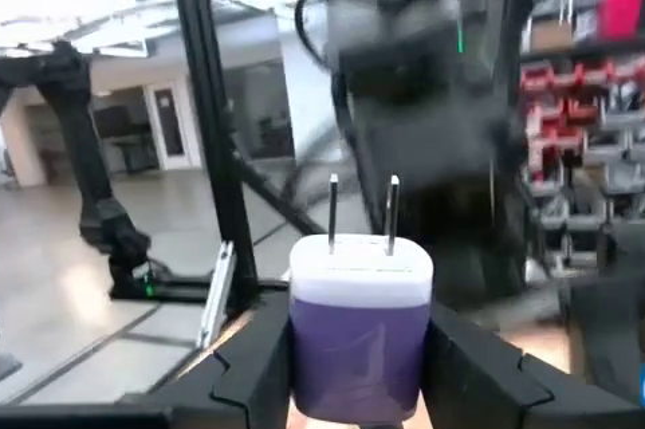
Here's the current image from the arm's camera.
Longest side of the plug adapter — how long (mm)?
41 millimetres

The plug adapter: how wide (mm)?
28 millimetres

Compute the depth of the plug adapter in camera coordinates. Report lengths in mm.
87 millimetres

